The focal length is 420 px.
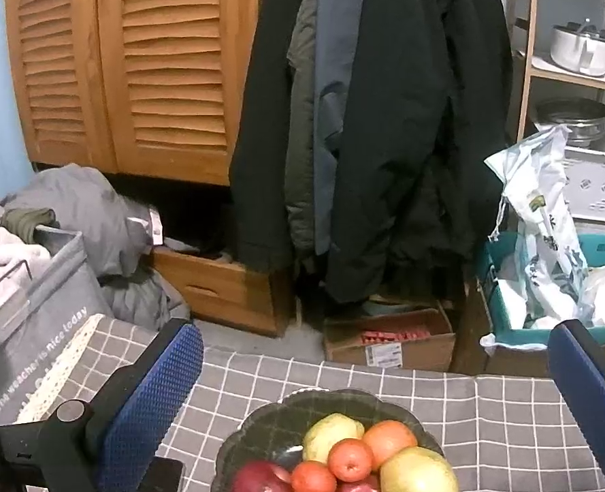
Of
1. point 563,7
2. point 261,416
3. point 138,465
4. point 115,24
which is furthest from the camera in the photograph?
point 563,7

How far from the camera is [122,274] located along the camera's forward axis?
875 mm

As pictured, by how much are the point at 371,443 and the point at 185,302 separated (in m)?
0.79

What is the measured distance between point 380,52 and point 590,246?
2.054 ft

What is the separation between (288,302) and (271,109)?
550 millimetres

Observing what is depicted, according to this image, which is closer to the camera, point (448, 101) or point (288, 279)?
point (448, 101)

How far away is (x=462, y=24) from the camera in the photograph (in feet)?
1.85

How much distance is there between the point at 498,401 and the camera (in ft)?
1.50

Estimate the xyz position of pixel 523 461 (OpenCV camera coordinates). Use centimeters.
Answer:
(24.2, 26.2, 39.1)

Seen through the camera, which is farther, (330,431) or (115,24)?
(115,24)

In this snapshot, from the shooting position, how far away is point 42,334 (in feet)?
1.72

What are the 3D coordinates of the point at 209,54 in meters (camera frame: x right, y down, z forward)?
(-0.184, -0.344, 0.703)

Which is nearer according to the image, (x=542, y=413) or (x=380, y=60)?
(x=542, y=413)

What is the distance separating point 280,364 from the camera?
1.786 feet

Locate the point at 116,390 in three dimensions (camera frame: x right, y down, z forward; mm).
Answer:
(-43, 33, 85)

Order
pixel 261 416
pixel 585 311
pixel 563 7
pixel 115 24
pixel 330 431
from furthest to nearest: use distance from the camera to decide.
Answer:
pixel 563 7, pixel 115 24, pixel 585 311, pixel 261 416, pixel 330 431

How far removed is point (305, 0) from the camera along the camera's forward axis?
1.896 feet

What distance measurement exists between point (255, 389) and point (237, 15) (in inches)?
23.39

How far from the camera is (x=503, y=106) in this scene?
0.66m

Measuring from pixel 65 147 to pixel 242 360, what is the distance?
777mm

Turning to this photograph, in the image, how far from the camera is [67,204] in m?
0.77

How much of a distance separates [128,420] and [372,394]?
0.46m

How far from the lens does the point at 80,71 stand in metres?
0.80
